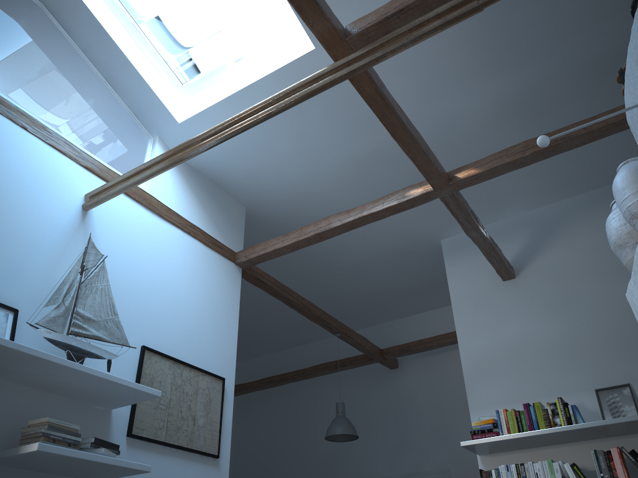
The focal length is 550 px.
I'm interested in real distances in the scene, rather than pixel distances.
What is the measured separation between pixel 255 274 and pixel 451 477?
3.68 m

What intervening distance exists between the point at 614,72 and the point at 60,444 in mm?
4717

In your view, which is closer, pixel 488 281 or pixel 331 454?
pixel 488 281

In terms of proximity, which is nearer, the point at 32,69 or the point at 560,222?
the point at 32,69

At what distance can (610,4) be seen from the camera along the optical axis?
391 centimetres

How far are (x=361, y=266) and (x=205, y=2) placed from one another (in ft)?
13.4

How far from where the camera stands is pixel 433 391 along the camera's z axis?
750 cm

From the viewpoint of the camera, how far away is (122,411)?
12.3 ft

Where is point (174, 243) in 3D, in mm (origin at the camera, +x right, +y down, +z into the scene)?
(-1236, 40, 4736)

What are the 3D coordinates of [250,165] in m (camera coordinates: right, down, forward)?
(-0.65, -0.71, 5.29)

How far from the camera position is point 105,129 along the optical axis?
15.0ft

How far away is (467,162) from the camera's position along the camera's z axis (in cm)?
533

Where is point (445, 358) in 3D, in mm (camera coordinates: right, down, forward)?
(1749, 1654, 7621)

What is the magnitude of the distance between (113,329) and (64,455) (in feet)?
3.18

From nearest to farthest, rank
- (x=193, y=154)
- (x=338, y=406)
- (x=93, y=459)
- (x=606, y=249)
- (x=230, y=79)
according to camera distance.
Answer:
(x=93, y=459) < (x=193, y=154) < (x=230, y=79) < (x=606, y=249) < (x=338, y=406)

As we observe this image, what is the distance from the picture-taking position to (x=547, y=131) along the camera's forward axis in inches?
196

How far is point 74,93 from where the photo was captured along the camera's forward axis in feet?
14.4

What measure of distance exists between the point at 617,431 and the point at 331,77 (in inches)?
146

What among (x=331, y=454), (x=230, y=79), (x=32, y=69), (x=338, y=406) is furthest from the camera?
(x=331, y=454)

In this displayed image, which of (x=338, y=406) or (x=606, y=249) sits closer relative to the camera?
(x=606, y=249)

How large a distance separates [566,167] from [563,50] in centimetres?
150

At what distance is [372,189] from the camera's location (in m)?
5.65

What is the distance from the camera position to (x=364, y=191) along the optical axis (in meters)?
5.67
